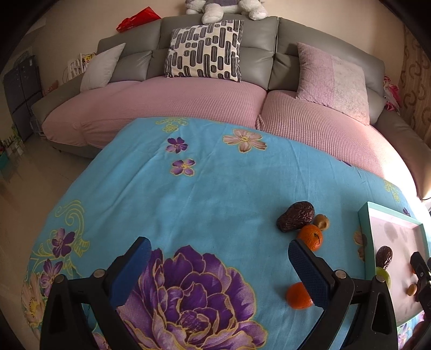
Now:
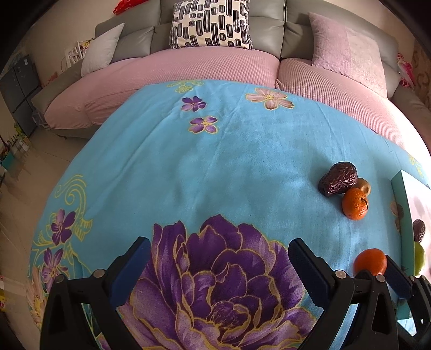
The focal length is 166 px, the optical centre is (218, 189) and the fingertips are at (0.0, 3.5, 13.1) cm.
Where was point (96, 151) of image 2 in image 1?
[92, 182]
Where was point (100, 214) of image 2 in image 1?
[96, 237]
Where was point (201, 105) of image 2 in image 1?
[183, 146]
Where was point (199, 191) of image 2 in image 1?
[174, 226]
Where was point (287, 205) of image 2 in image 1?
[245, 240]
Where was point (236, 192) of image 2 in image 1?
[203, 228]
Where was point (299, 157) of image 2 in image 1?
[261, 198]
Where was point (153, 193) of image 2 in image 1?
[139, 225]
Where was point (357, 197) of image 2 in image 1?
[310, 233]
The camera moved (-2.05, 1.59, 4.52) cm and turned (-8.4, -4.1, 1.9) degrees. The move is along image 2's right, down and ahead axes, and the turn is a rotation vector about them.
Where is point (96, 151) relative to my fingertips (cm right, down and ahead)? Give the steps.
Match in image 1: (92, 182)
Lens distortion: too large to triangulate
Depth ~ 19.6 cm
Right of the camera ~ -18.5 cm
Down from the camera ~ -5.8 cm
From the fingertips = (right, down, depth) - fingertips = (-18.5, -5.8, 19.6) - (0.0, 3.5, 13.1) = (-18.5, -9.3, 6.5) cm
Between the fingers? no
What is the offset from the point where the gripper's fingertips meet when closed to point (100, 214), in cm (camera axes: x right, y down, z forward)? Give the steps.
Match in image 1: (96, 237)
Lens distortion: too large to triangulate
Depth ~ 14.7 cm
Right of the camera ~ -12.9 cm
Down from the camera ~ 2.7 cm
From the fingertips = (right, down, depth) - fingertips = (-12.9, 2.7, 14.7) - (0.0, 3.5, 13.1) = (-12.9, -0.8, 1.6) cm
Between the fingers? no
